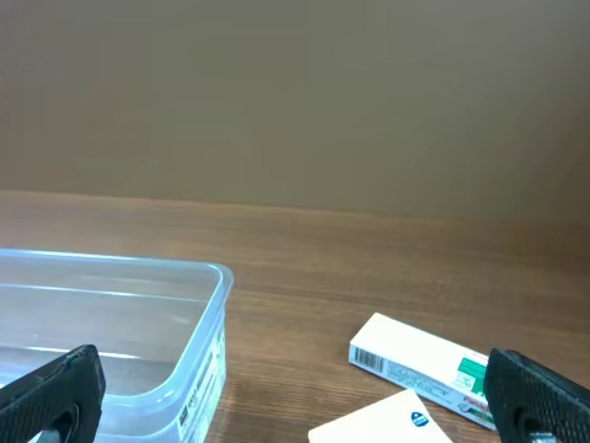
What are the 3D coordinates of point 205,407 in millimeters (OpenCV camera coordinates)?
(-60, 127, 272)

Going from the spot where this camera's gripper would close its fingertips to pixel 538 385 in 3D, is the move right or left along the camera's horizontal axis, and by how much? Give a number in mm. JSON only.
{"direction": "right", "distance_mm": 45}

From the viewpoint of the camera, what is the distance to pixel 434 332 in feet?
1.239

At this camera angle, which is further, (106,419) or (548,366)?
(548,366)

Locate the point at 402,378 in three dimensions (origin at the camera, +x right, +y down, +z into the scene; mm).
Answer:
(86, 124, 314)

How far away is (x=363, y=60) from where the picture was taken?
1.759 ft

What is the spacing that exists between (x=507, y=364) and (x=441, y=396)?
242mm

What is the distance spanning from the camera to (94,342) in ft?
1.141

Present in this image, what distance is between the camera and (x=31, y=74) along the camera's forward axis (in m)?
0.623

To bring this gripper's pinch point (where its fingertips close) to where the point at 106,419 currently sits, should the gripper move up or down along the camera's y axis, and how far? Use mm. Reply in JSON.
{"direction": "down", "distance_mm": 62}

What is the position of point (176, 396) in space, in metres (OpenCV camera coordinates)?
(-0.060, 0.088, 0.202)

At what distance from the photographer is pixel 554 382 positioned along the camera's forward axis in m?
0.073

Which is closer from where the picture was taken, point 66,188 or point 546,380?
point 546,380

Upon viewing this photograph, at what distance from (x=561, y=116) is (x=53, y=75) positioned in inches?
29.22

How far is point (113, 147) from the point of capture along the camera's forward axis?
65.5 cm

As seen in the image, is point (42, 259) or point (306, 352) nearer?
point (42, 259)

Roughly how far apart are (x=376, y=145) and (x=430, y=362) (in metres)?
0.354

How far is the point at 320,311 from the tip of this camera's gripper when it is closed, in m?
0.319

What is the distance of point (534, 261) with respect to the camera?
492mm

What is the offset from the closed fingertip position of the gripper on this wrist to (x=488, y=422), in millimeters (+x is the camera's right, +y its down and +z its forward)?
(137, 110, 186)

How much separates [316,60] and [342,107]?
2.87 inches

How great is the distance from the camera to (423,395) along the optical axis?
0.307 meters

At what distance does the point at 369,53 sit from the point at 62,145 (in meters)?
0.517

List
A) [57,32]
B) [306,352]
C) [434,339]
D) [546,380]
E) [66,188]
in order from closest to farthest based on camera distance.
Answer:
1. [546,380]
2. [434,339]
3. [306,352]
4. [57,32]
5. [66,188]

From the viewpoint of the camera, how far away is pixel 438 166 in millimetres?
582

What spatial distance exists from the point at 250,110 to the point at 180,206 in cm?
19.5

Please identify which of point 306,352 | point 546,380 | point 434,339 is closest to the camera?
point 546,380
